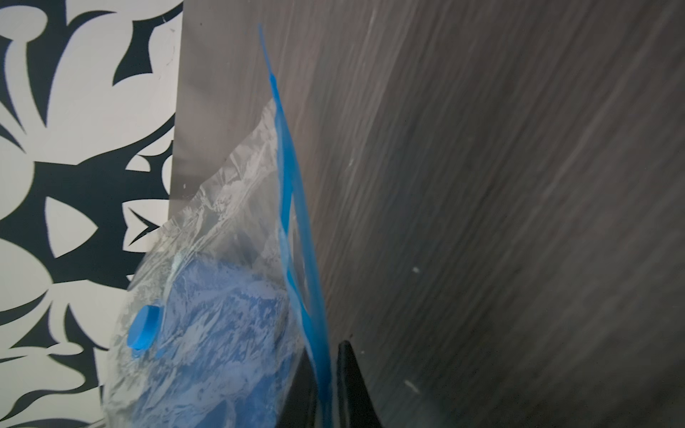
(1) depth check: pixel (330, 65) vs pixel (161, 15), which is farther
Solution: Pixel (161, 15)
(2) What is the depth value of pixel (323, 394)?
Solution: 0.08 metres
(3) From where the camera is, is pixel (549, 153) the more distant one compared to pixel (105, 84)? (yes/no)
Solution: No
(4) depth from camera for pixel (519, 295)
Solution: 0.07 metres
